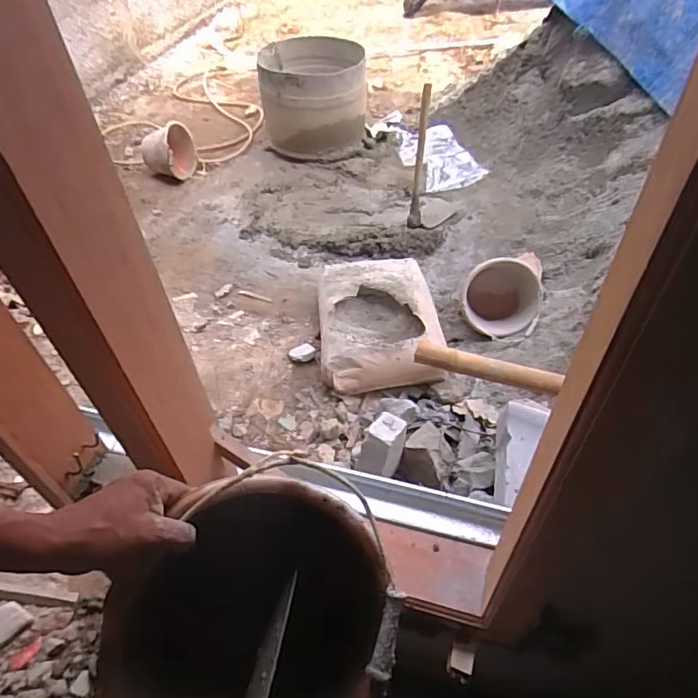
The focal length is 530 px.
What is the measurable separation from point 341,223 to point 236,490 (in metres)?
2.350

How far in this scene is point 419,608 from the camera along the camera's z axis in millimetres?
700

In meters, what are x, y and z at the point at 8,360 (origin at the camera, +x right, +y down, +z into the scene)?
(-0.437, 0.014, 0.686)

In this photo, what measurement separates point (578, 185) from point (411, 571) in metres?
2.043

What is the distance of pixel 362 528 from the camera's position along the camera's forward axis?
48.2 centimetres

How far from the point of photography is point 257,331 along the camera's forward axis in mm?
1977

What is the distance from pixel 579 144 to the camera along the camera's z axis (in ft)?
7.601

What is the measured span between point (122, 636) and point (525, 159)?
8.591 ft

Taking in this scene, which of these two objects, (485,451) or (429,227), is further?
(429,227)

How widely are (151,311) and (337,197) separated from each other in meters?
2.400

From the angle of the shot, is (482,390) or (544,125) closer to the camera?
(482,390)

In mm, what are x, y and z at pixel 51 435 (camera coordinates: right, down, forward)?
(-421, 123, 751)

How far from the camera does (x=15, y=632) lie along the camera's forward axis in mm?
1228

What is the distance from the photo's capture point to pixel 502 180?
101.42 inches

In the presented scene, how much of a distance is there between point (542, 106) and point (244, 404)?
78.69 inches

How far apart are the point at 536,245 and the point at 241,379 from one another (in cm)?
133.6

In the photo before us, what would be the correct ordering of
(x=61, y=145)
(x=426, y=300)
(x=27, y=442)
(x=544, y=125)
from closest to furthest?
(x=61, y=145) → (x=27, y=442) → (x=426, y=300) → (x=544, y=125)

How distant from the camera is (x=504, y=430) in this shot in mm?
1398

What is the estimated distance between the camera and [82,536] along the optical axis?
0.407m

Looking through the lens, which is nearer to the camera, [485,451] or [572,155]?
[485,451]

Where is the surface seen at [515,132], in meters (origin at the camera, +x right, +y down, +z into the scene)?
(0.824, -1.070, 2.615)

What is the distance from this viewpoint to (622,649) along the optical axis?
0.649m

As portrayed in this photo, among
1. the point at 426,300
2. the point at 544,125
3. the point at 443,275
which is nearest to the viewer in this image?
the point at 426,300
